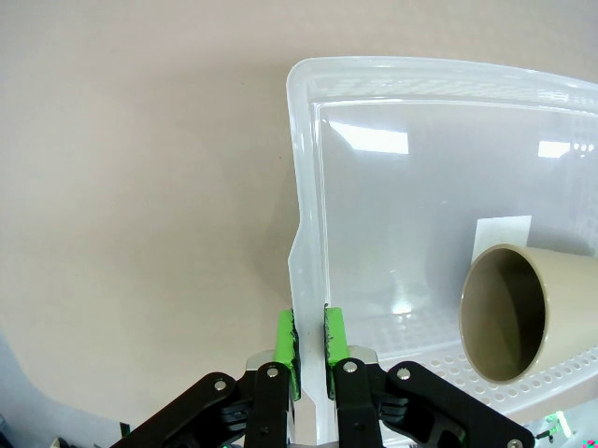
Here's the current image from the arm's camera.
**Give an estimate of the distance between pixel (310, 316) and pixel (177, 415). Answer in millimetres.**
around 70 mm

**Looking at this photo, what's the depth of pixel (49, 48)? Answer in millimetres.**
around 188 mm

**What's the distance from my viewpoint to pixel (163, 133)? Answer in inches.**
around 8.3 in

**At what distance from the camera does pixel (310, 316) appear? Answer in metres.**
around 0.136 m

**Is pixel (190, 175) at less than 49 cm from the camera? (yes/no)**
yes

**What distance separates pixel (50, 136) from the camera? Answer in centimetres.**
around 21.6 cm

